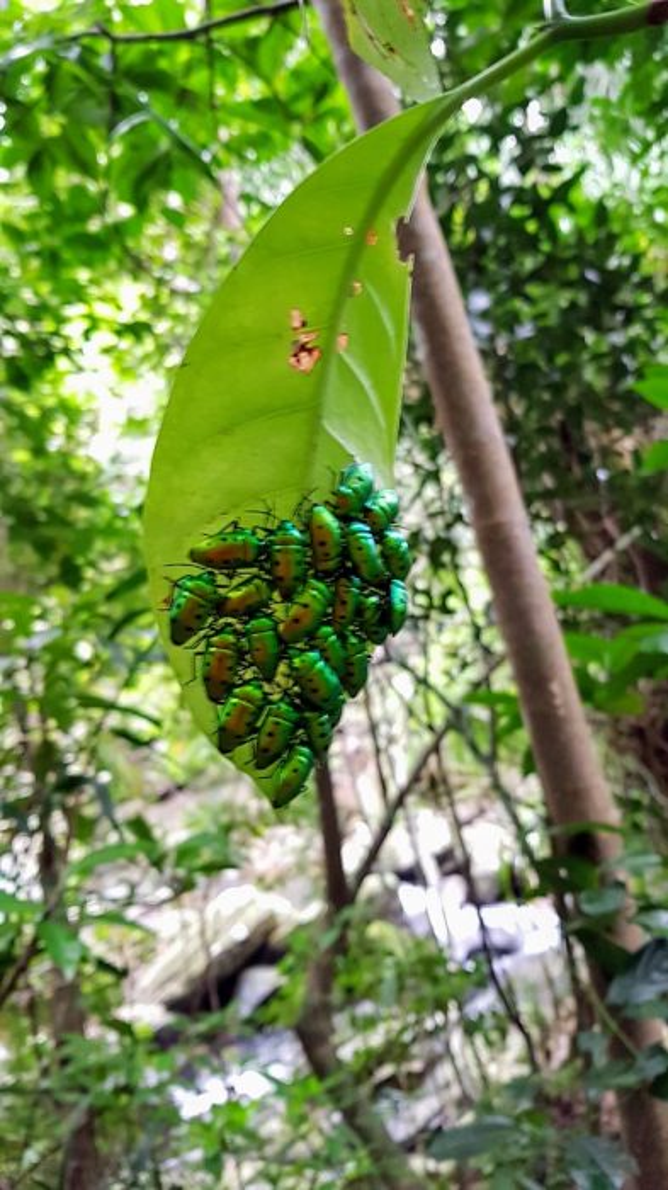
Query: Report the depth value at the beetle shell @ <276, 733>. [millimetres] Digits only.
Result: 239
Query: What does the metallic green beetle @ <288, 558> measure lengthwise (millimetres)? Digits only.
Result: 14
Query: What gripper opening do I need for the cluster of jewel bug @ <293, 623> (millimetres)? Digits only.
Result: 36
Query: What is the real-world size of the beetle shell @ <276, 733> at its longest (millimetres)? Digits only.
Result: 13
